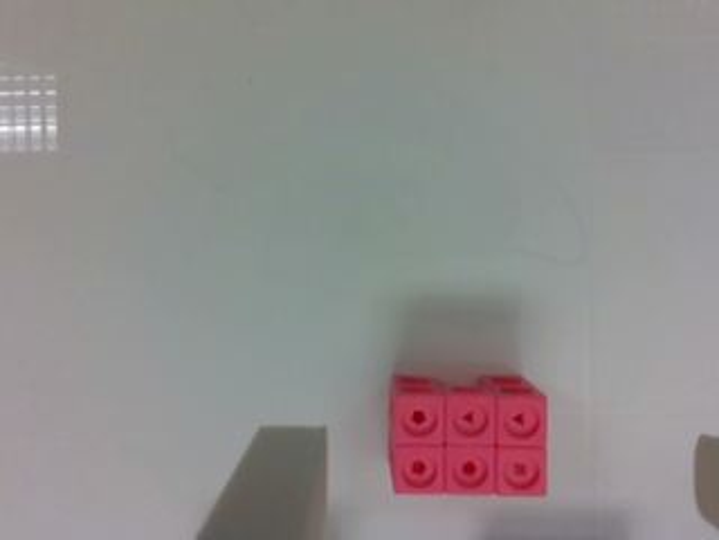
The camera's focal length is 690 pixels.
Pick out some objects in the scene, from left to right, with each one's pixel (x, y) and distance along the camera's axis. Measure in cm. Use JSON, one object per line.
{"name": "pink plastic cube block", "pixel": [414, 469], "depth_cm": 27.2}
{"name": "pink plastic cube block", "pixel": [416, 403], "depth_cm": 26.6}
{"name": "pink plastic cube block", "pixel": [468, 469], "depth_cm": 27.1}
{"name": "pink plastic cube block", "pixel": [468, 410], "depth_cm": 26.7}
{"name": "pink plastic cube block", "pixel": [520, 471], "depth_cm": 27.2}
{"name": "pink plastic cube block", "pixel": [522, 410], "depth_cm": 26.6}

